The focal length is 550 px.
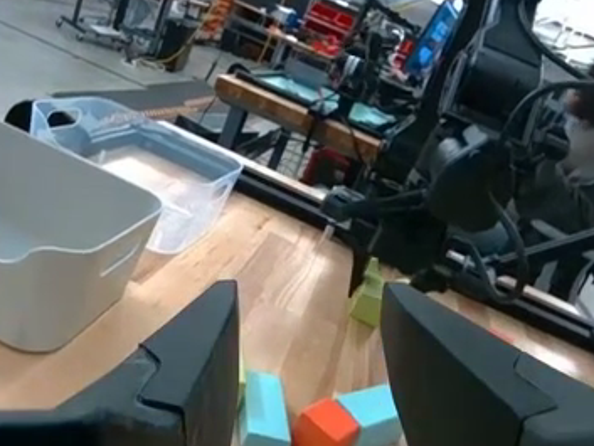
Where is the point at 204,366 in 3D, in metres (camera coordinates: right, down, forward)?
(-0.012, 0.019, 0.072)

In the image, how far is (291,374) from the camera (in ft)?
1.401

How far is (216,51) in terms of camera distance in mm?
4923

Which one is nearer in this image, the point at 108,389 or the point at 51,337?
the point at 108,389

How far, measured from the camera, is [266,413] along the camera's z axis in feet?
1.151

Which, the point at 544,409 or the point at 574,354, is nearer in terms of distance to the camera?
the point at 544,409

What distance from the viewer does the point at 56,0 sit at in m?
5.307

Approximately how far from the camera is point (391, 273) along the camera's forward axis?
63.7cm

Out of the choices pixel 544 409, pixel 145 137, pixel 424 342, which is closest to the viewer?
pixel 544 409

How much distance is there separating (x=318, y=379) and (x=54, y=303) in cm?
21.4

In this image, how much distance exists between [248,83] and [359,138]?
1.476 feet

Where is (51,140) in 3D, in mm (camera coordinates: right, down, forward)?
(-257, -86, 557)

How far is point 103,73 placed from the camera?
15.885 ft

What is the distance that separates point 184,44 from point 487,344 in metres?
5.101

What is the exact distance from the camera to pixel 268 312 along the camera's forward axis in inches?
19.74

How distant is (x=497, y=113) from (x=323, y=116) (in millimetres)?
1419

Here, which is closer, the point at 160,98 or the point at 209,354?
the point at 209,354

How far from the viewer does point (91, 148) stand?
0.656 metres

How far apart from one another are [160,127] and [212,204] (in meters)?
0.276

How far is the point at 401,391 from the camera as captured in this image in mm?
94

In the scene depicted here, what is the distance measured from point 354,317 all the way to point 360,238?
0.266ft

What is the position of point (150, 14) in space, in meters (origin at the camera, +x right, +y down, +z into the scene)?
(-1.327, -1.887, 4.835)

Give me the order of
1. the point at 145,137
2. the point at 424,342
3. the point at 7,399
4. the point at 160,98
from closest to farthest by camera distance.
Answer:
1. the point at 424,342
2. the point at 7,399
3. the point at 145,137
4. the point at 160,98
